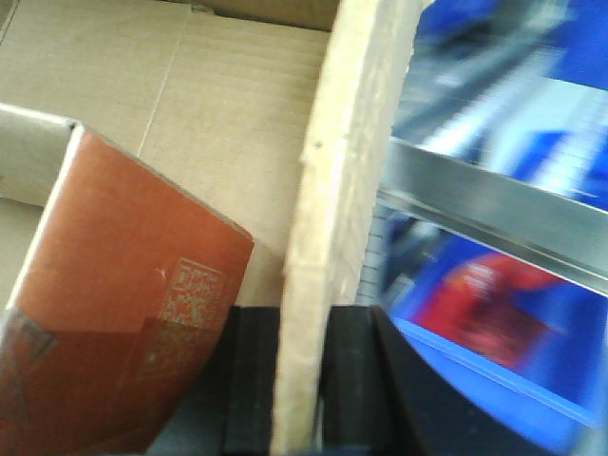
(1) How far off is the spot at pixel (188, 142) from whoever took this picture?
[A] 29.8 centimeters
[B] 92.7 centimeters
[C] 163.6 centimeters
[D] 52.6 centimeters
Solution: [A]
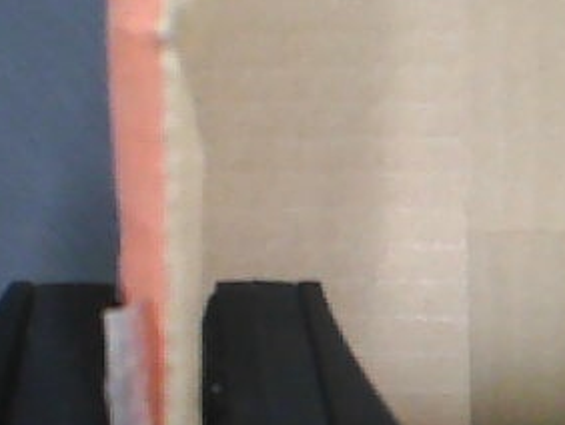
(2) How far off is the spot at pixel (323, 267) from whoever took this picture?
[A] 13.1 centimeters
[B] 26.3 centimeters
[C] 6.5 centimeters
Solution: [B]
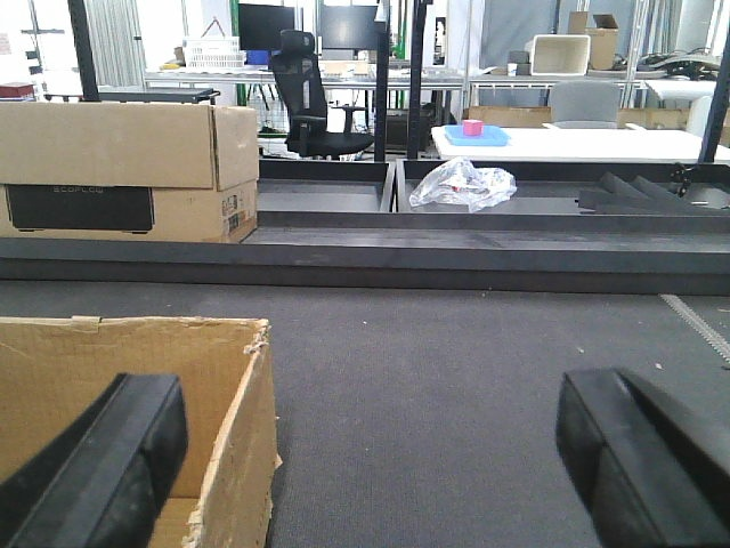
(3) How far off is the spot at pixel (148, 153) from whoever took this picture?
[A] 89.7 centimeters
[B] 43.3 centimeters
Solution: [A]
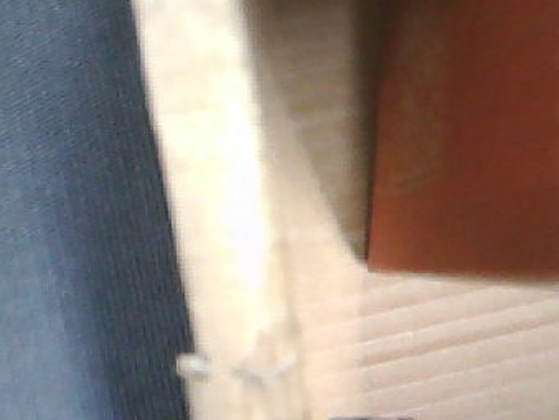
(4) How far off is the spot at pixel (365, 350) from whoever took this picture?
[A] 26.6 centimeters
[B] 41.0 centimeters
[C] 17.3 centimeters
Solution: [A]
